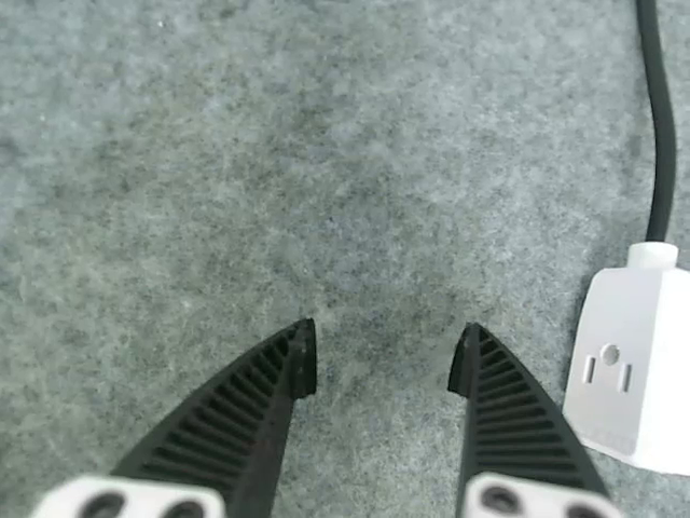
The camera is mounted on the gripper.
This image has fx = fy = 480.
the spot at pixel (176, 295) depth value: 0.131 metres.
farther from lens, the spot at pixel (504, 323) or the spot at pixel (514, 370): The spot at pixel (504, 323).
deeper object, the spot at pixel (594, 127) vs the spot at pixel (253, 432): The spot at pixel (594, 127).
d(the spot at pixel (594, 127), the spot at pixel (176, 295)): 0.135 metres.
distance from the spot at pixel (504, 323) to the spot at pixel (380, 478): 0.057 metres.
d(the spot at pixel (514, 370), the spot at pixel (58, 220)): 0.119 metres.
